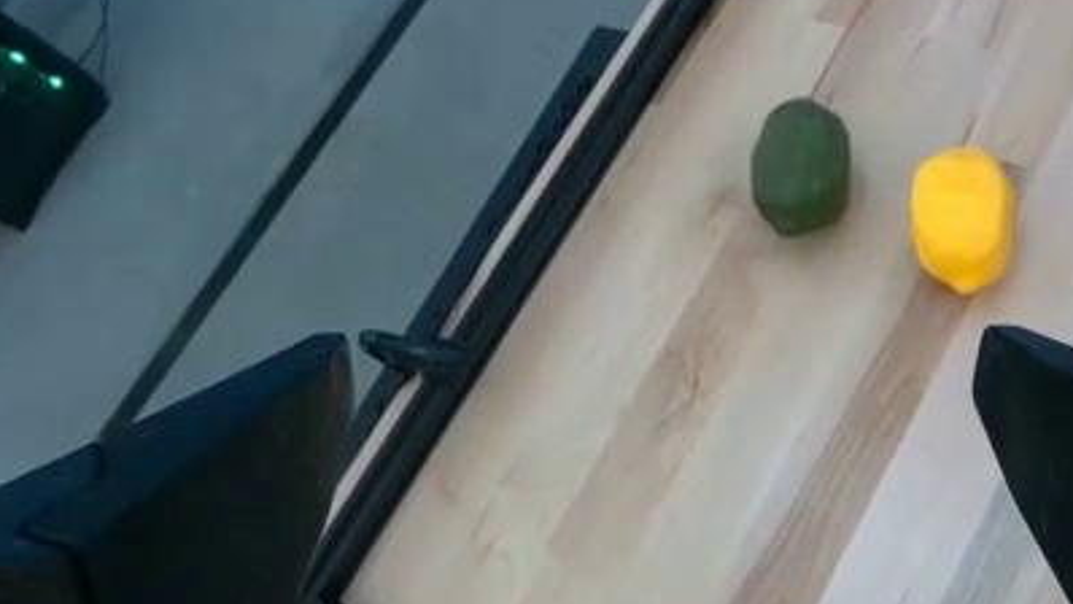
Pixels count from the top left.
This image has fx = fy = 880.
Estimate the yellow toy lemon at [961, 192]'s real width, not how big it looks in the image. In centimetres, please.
4.3
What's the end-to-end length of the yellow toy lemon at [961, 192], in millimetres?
69
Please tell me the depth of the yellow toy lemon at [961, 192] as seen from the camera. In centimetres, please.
40.1
